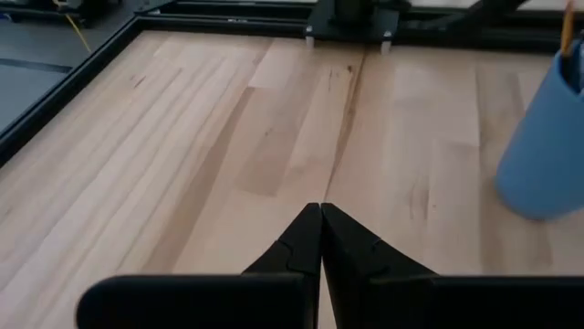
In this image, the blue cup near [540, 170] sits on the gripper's right.
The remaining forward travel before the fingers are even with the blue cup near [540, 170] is 3.9 inches.
